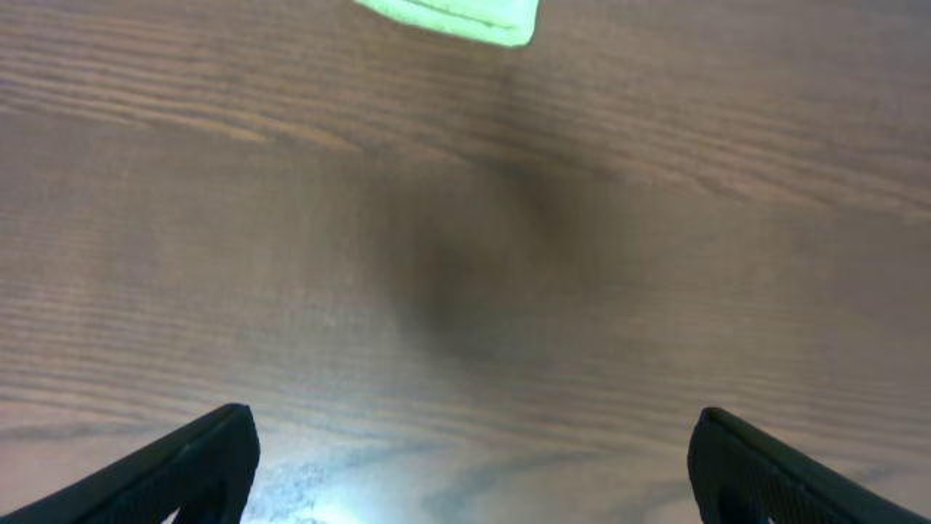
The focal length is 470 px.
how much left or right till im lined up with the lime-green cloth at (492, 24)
right 17 millimetres

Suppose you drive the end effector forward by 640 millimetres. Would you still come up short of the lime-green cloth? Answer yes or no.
no

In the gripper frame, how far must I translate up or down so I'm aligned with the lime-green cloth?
up 78 millimetres

